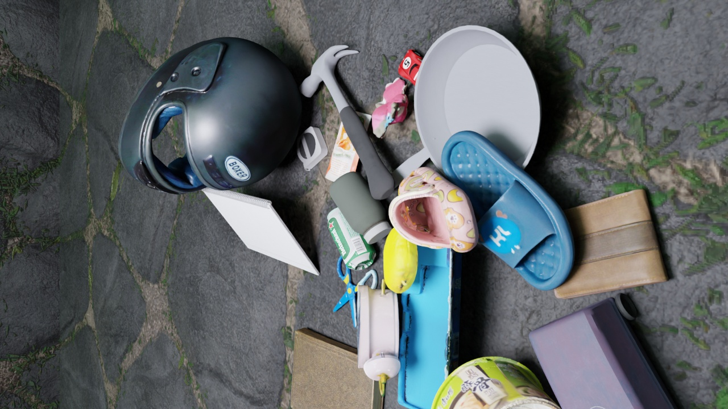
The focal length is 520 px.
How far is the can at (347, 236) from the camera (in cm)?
84.0
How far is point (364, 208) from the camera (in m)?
0.777
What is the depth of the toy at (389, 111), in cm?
77.7
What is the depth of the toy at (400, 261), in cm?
70.5
